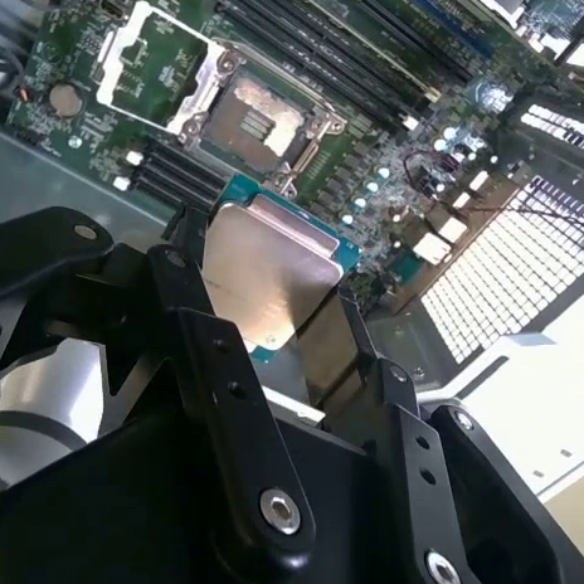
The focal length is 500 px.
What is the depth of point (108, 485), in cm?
6.4
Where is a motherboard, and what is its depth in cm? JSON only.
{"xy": [353, 96], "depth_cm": 32.2}
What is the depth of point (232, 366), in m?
0.08
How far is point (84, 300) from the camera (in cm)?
10.0
